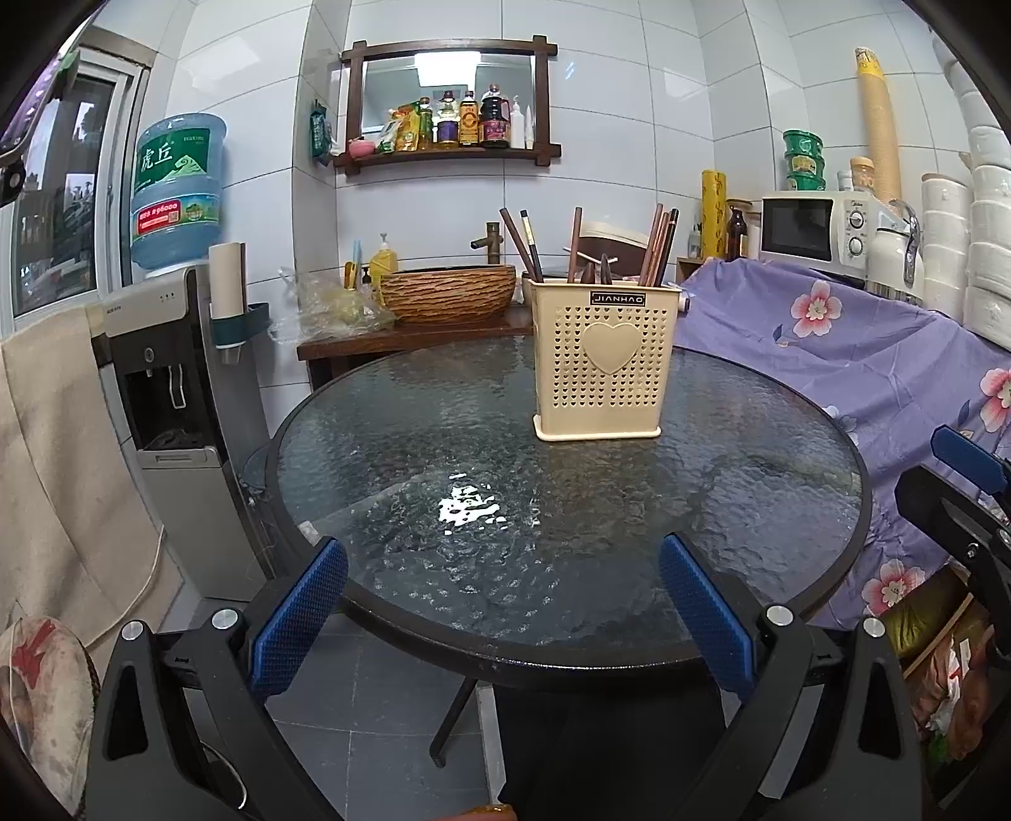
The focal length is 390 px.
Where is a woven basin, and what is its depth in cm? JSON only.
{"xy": [433, 295], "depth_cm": 90.6}
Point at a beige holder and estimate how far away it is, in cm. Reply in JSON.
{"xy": [601, 340], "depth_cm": 34.3}
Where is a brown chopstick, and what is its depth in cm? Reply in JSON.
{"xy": [574, 246], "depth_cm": 37.1}
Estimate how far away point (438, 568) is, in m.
0.234
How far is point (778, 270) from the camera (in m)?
0.850
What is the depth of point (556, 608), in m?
0.203
